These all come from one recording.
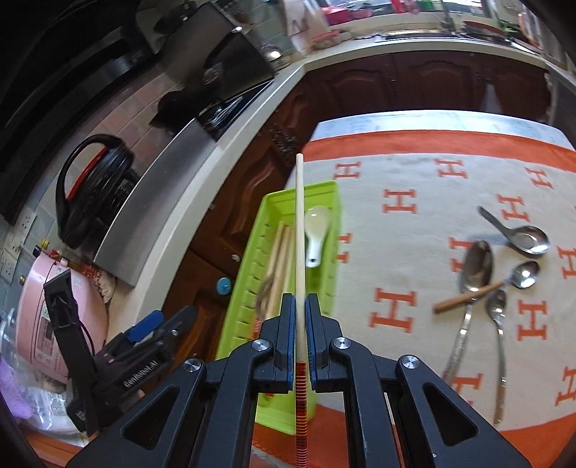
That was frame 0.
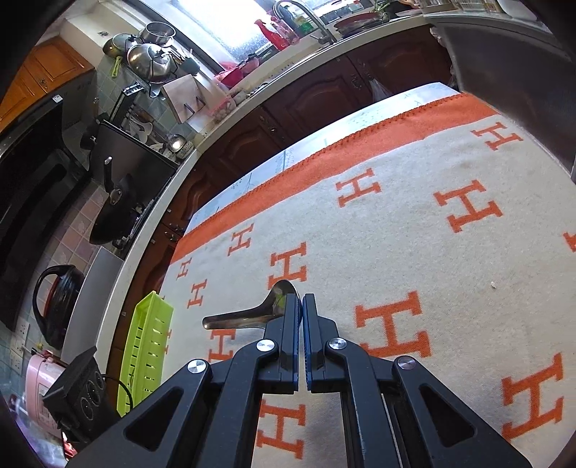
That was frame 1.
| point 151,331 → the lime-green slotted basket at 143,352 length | 42 millimetres |
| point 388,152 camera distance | 217 millimetres |
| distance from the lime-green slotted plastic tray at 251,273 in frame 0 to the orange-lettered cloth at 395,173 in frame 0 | 259 millimetres |
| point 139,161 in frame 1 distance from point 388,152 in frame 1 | 975 millimetres |
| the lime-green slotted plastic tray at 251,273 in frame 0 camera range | 286 millimetres |
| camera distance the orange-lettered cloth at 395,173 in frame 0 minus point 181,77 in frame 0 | -392 millimetres |
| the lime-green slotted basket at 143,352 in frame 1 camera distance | 246 millimetres |
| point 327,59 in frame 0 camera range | 613 millimetres |
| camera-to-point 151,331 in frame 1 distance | 278 millimetres |
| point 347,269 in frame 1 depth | 173 millimetres |
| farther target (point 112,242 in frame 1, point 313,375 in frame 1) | point 112,242 in frame 1 |
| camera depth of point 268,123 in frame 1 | 746 millimetres |
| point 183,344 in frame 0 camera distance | 347 millimetres |
